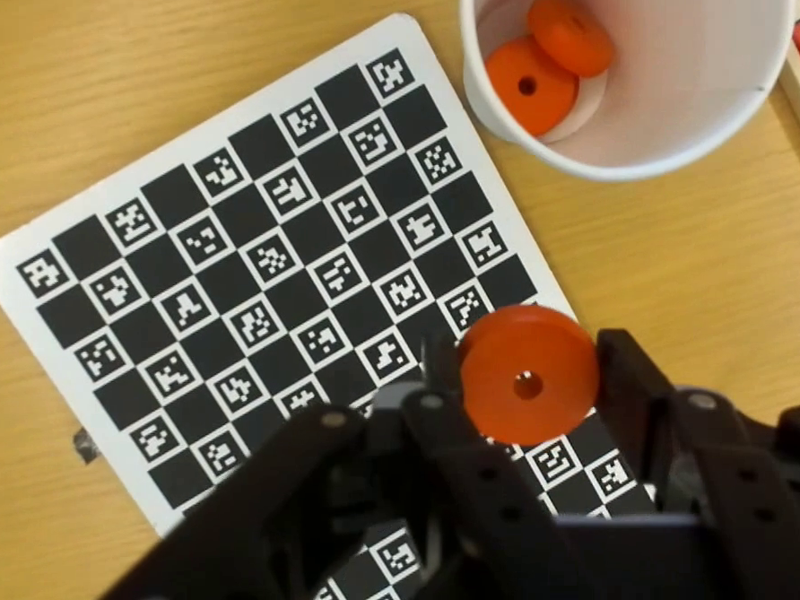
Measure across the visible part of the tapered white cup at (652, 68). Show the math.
True span ~ 8.3 cm
Edges: (464, 68), (781, 68)
Span in pixels = 781 - 464 = 317 px
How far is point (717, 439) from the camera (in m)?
0.113
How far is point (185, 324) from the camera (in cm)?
26.9
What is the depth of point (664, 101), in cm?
21.6
